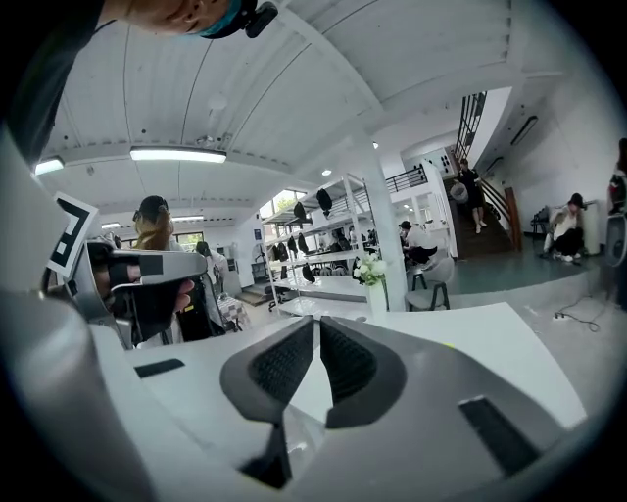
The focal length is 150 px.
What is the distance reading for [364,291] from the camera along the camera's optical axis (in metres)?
1.602

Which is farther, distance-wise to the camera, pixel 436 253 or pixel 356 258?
pixel 436 253

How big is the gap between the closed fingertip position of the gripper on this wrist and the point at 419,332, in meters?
0.612

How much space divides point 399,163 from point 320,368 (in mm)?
7301

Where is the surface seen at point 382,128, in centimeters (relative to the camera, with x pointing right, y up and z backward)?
(95.7, 171.1, -170.3)

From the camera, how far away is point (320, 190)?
1.658m

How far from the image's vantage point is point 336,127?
1948mm

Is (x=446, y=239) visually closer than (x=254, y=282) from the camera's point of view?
Yes

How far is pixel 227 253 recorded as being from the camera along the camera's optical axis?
5.117 metres

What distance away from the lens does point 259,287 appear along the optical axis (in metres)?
4.909

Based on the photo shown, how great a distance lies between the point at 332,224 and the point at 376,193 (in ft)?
2.258

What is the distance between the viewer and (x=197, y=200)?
320.0 cm

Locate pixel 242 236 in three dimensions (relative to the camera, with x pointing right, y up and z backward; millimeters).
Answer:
(-2974, 399, -5552)

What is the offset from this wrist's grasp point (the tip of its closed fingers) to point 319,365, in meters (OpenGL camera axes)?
(0.018, -0.359, -0.326)

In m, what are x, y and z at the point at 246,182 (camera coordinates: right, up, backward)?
(-1.682, 1.530, -3.184)

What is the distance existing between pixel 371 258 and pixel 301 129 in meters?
2.264

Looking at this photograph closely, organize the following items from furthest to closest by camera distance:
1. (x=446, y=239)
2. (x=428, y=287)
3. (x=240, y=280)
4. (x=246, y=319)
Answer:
(x=240, y=280)
(x=446, y=239)
(x=246, y=319)
(x=428, y=287)

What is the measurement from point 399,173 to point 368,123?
5221 millimetres

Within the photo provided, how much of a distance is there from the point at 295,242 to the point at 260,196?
2740 millimetres

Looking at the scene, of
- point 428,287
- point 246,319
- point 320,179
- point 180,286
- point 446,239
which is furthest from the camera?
point 320,179

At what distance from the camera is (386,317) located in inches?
25.88

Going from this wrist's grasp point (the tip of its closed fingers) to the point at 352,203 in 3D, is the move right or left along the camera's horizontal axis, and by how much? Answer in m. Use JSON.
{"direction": "right", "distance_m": 0.377}

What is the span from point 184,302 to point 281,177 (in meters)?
3.630

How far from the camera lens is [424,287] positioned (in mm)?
1559

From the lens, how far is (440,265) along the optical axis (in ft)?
4.551

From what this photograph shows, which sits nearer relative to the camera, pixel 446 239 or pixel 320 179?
pixel 446 239

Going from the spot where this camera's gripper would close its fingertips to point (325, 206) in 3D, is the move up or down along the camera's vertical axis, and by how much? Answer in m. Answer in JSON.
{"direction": "up", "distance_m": 0.524}
